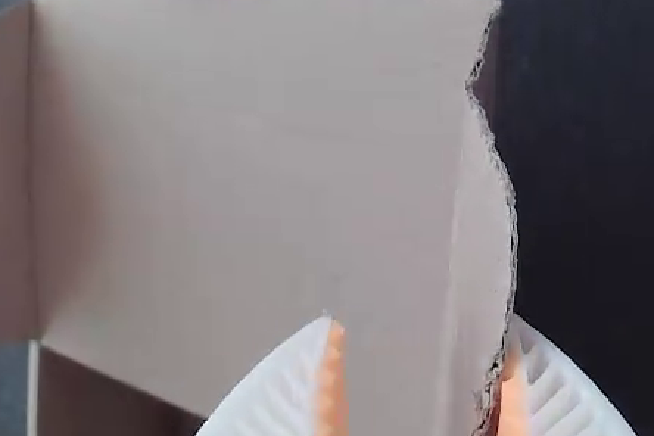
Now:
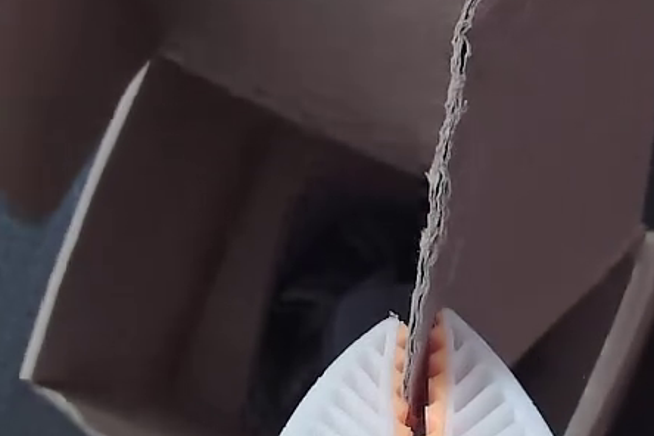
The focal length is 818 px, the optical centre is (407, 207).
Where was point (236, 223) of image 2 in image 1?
[178, 422]
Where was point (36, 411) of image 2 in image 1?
out of view
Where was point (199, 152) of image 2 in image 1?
[117, 391]
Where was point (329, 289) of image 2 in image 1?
out of view
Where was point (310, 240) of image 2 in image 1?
out of view
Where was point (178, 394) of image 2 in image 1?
out of view
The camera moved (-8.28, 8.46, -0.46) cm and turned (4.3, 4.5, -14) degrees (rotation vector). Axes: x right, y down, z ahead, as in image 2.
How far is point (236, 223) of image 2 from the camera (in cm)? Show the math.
Same point in image 1: (178, 422)
Lens distortion: too large to triangulate
Depth by eye ≈ 33.1 cm
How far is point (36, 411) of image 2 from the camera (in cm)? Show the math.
Same point in image 1: out of view, so can't triangulate
Depth by eye ≈ 34.7 cm
